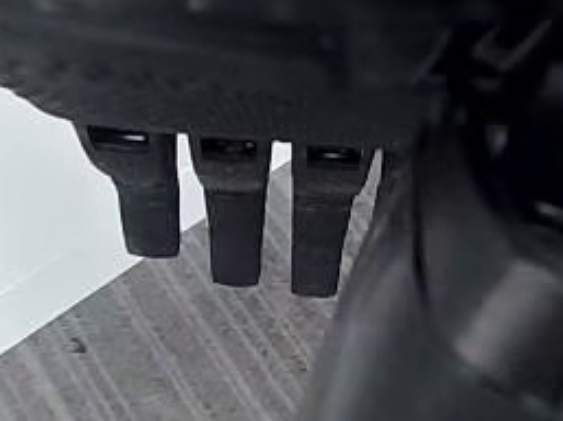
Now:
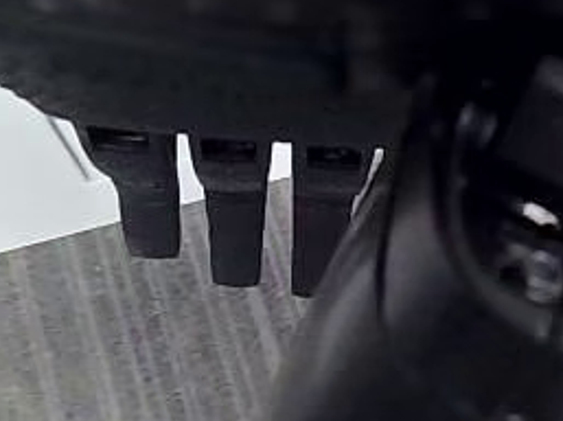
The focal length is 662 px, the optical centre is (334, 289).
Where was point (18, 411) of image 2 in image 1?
[164, 414]
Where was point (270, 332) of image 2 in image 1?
hidden
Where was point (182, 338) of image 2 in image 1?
[283, 306]
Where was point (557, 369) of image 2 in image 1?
on the gripper
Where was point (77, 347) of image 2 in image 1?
[195, 343]
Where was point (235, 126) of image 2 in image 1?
on the gripper
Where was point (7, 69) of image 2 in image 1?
on the gripper
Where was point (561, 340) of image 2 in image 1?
on the gripper
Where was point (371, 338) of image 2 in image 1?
on the gripper
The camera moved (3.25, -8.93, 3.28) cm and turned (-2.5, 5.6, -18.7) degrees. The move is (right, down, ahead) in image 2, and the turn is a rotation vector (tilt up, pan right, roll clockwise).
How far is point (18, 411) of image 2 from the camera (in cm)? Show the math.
In image 1: (164, 414)
Lens distortion: small
Without the rotation = (164, 414) rotated by (2.5, -5.6, 18.7) degrees = (68, 315)
Shift in y = 315 - 411 = -96 px
Pixels from centre = 315 - 289 = 26 px
Depth = (focal length × move down - pixels from centre × move ahead) / shift = (662 × (-8.93) - 26 × 3.28) / (-96) = (-5911.66 - 85.28) / (-96) = -5996.94 / (-96) = 62.5 cm
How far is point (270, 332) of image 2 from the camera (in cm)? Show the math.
In image 1: hidden, so can't triangulate
Depth ≈ 65.4 cm
